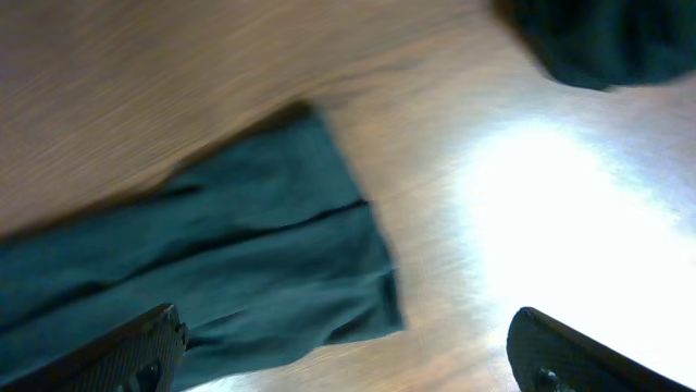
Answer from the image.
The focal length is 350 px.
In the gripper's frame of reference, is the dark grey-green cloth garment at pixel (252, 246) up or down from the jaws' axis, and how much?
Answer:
62 mm down
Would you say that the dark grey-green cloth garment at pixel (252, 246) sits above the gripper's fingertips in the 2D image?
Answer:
yes
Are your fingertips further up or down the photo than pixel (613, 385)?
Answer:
up
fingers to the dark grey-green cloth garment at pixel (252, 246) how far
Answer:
about 162 mm
